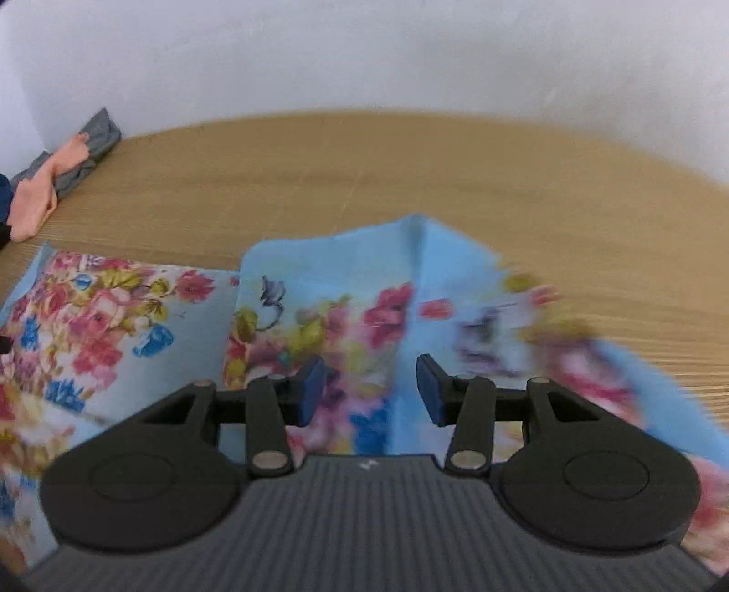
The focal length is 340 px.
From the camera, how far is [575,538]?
0.121 ft

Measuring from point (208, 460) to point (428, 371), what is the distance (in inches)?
3.22

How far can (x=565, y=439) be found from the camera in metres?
0.061

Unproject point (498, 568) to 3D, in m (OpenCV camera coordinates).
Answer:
(0.018, 0.036, 0.035)

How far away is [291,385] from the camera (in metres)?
0.102

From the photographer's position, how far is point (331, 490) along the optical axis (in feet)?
0.172

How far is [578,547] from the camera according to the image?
35 mm

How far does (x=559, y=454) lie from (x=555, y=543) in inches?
0.91

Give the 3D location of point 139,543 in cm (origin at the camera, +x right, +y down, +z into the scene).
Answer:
(-3.6, 3.7, 3.4)

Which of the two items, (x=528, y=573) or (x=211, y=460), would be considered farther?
(x=211, y=460)

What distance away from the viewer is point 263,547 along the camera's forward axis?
0.039m

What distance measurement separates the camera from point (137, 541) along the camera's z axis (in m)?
0.034

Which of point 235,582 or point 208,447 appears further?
point 208,447

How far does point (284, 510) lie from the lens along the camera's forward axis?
47 millimetres

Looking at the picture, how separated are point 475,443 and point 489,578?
0.112ft

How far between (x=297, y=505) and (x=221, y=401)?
0.167ft

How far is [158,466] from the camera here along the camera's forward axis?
0.052 m

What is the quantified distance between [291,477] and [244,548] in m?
0.018

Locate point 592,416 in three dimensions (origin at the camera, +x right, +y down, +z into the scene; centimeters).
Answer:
(5.7, 2.8, 7.1)

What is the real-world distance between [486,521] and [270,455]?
0.139ft
